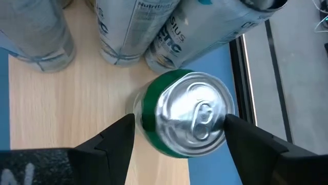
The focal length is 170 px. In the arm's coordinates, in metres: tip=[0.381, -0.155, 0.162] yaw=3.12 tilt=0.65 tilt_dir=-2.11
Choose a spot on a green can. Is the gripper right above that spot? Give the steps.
Green can: pixel (187, 121)
Going straight down, the gripper lands at: (182, 121)
Offset right in the image: about -0.001 m
Offset up in the image: about 0.001 m
Image right, in the arm's axes = (cos(yaw), sin(yaw)) = (cos(3.12), sin(3.12)) = (-1.000, 0.022)
Image up, in the arm's axes = (-sin(yaw), cos(yaw)) = (-0.022, -1.000)
Move = offset right * image right + offset up * image up = -0.001 * (-1.000, 0.022) + 0.001 * (-0.022, -1.000) = (0.001, -0.001) m
Target = tip + move = (0.381, -0.155) + (0.001, -0.001) = (0.382, -0.156) m
Distance to move = sqrt(0.001^2 + (-0.001)^2) = 0.001 m
Lined up (within 0.02 m)? 0.001 < 0.02, so yes
